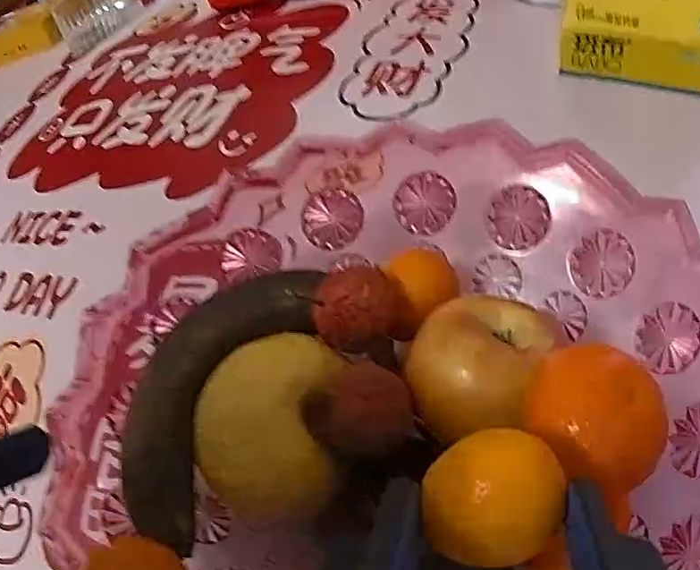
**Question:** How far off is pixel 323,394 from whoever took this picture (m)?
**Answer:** 0.178

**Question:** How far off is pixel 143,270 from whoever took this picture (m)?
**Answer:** 0.228

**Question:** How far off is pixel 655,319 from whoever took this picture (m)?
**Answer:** 0.189

